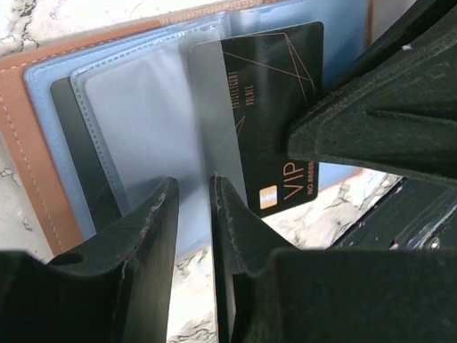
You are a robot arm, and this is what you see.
After the wrist spins the camera half a turn around its viewing axis, where would the black credit card at 93,180 be relative to the black gold-lined VIP card at 274,58: left or right?

Right

Rotate this image 180 degrees: would the black gold-lined VIP card at 274,58 then appear lower than the black credit card at 93,180?

Yes

If the gripper were directly over the black credit card at 93,180 but should be over the black gold-lined VIP card at 274,58, which way should it shift to correct the error, right or left?

Right

Which of the black credit card at 93,180 or the black gold-lined VIP card at 274,58 has the larger y coordinate if y increases downward in the image?

The black credit card

